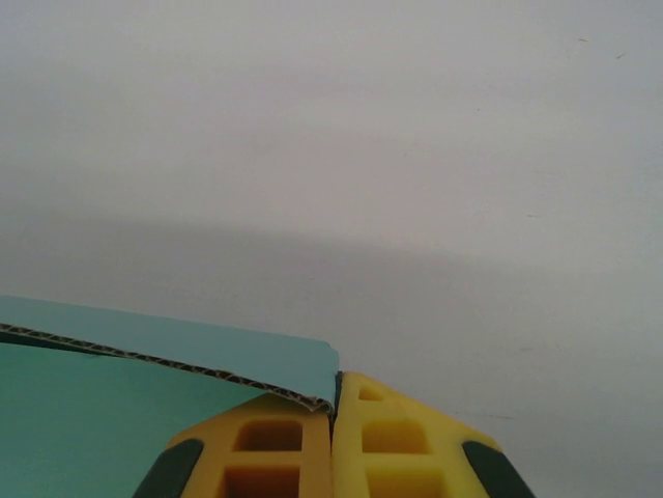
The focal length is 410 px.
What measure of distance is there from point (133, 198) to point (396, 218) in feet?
0.567

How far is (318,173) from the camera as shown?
264 mm

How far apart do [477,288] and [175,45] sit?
30.8cm

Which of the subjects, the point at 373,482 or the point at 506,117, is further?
the point at 506,117

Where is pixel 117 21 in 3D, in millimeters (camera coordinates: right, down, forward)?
(-193, -203, 358)

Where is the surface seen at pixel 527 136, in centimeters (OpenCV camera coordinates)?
(12.7, -7.4, 26.4)

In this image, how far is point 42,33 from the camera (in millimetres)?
359

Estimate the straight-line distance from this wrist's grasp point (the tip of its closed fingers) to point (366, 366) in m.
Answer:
0.116

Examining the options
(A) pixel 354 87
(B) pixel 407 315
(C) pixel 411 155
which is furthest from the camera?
(A) pixel 354 87

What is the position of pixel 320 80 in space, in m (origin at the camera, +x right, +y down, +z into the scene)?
(-0.010, -0.126, 0.303)

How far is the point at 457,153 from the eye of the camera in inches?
10.33

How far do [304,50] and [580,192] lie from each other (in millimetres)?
226

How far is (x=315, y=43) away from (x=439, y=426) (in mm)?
322

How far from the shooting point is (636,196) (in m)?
0.238

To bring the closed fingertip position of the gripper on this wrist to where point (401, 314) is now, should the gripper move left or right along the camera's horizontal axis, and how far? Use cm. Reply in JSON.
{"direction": "right", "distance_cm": 3.5}

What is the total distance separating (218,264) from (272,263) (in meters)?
0.033

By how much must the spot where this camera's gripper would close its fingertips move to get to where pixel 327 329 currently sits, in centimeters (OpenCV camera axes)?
(-0.4, 0.8, 12.3)

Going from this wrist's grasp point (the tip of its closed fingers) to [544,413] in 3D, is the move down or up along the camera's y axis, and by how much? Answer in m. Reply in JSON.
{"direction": "down", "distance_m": 0.042}

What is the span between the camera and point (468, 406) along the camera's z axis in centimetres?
19.4

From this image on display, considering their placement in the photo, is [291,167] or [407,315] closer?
[407,315]

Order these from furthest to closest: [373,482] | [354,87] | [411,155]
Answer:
[354,87] → [411,155] → [373,482]

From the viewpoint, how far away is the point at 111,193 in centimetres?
27.1

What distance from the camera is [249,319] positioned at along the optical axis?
0.223 metres

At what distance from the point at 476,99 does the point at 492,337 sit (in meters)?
0.169

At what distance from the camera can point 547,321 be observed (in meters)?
0.209

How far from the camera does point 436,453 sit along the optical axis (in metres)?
0.061

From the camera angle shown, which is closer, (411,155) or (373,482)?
(373,482)
